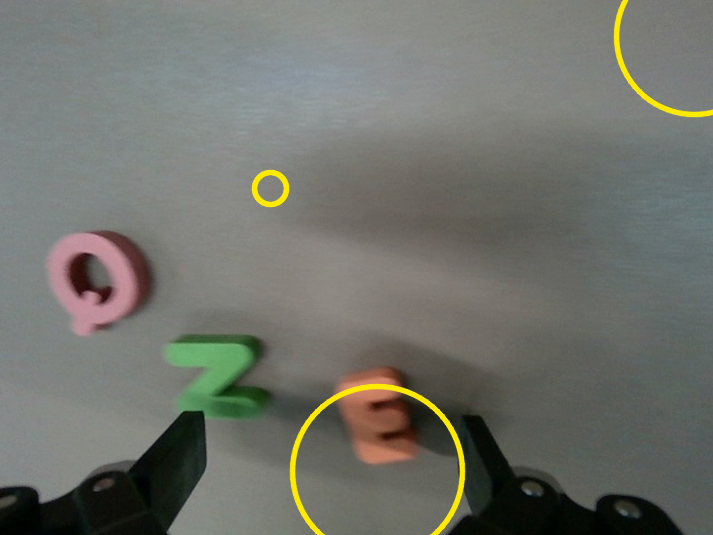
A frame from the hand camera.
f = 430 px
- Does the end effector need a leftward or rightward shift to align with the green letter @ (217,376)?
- left
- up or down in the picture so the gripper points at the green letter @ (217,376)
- up
